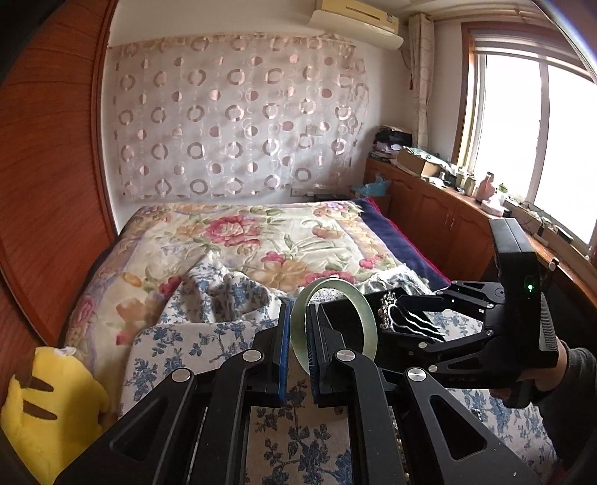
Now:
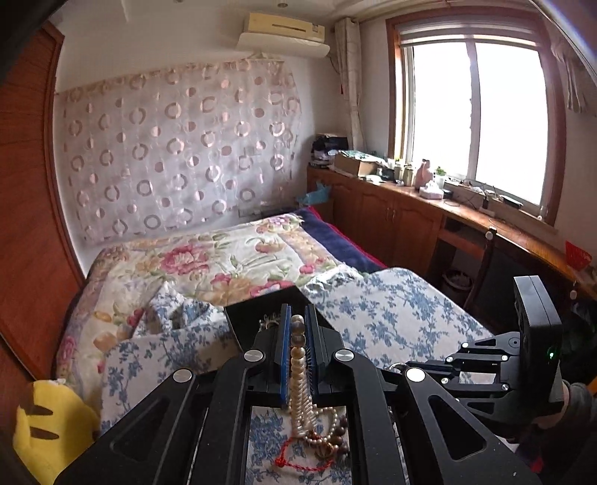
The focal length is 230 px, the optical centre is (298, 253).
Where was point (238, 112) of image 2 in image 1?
[304, 89]
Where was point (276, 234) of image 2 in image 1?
[334, 220]
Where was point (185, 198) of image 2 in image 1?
[237, 167]
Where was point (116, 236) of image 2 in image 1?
[158, 196]
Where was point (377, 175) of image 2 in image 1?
[440, 178]
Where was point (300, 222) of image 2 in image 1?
[360, 212]
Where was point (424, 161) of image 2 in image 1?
[488, 174]
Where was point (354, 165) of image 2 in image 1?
[418, 163]
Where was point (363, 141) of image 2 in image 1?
[428, 141]
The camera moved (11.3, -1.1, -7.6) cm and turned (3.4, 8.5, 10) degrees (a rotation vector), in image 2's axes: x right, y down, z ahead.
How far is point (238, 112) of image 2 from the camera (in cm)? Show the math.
Match in image 1: (304, 89)
Lens distortion: too large to triangulate
Depth ≈ 169.6 cm
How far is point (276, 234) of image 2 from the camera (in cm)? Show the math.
Match in image 1: (334, 220)
Lens distortion: small
Without the rotation = (334, 220) rotated by (-3.4, -8.5, -10) degrees = (295, 231)
Shift in x = 295 − 276 = 19 px
Pixels from centre = 295 − 298 = -3 px
Depth = (focal length × move right − pixels from centre × move ahead) ÷ shift = (230 × 11.3 − (-3) × (-7.6)) ÷ 19 = (2599 − 22.8) ÷ 19 = 2576.2 ÷ 19 = 135.6 cm
